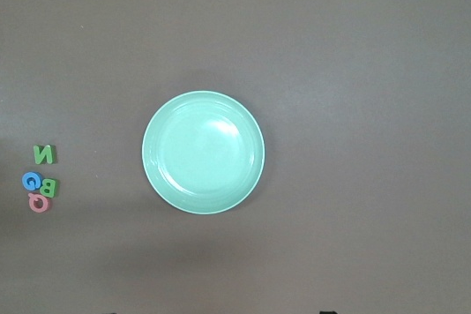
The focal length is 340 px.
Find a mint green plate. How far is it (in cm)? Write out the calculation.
Location: (202, 139)
Endpoints: (142, 152), (264, 152)
Size in the image = 264 − 142 = 122 px
Actual size ≈ 19.7 cm
Distance = focal length × actual size / size in the image = 340 × 19.7 / 122 = 54.9 cm
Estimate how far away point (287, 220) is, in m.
0.590
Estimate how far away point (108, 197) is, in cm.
58.8
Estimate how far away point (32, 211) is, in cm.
59.5
